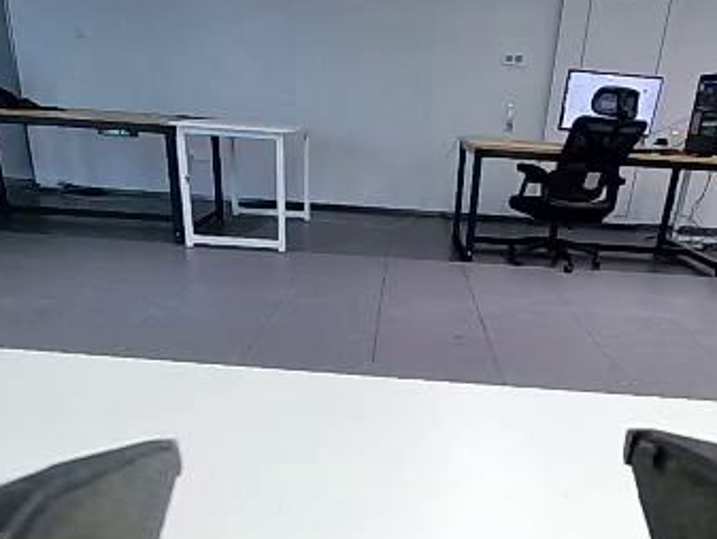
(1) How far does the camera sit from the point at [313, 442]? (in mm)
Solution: 339 millimetres.
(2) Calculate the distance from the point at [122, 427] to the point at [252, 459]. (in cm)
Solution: 8.1 centimetres.
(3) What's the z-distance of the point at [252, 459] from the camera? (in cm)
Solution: 32.2 centimetres.
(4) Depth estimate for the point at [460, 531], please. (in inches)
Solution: 10.6 inches.
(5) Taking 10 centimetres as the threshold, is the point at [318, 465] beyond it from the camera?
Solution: Yes.
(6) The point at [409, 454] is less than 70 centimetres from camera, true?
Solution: Yes.
